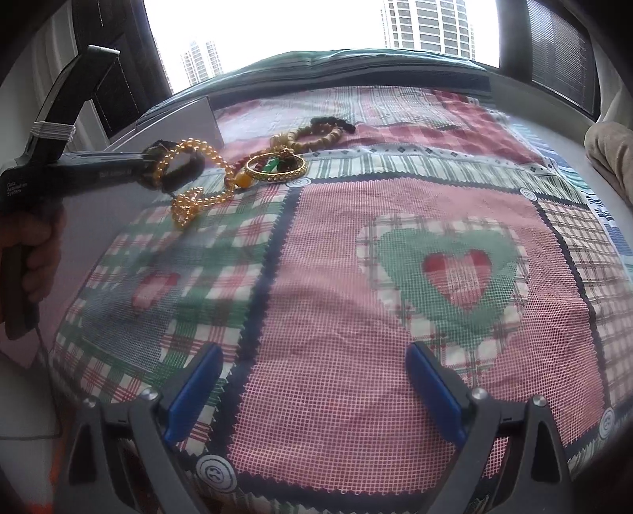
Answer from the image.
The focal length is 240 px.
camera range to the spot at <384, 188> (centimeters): 19.1
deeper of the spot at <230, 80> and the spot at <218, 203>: spot at <230, 80>
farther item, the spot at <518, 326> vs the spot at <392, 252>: spot at <392, 252>
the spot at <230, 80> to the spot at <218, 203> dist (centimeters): 59.3
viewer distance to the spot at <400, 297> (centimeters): 12.7
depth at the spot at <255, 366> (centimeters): 11.7
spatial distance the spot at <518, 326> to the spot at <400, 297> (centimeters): 7.5
